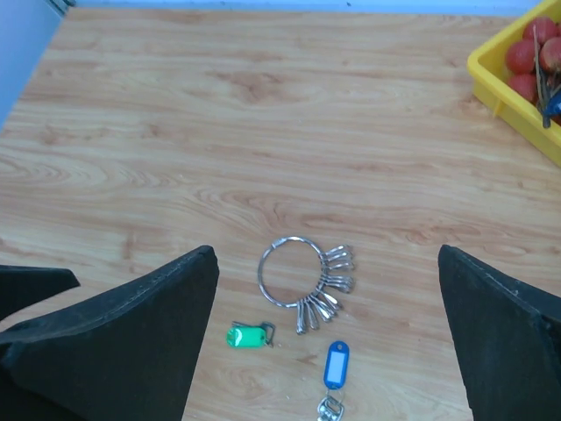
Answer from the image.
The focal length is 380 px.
If you cut the photo vertically between the blue-tagged key at (x=338, y=354) and the green-tagged key at (x=245, y=335), would the green-tagged key at (x=245, y=335) be on the right-hand piece?
Answer: no
To line the green-tagged key at (x=245, y=335) up horizontally with the blue-tagged key at (x=338, y=354) in the image, which way should it slide, left or right?
Answer: right
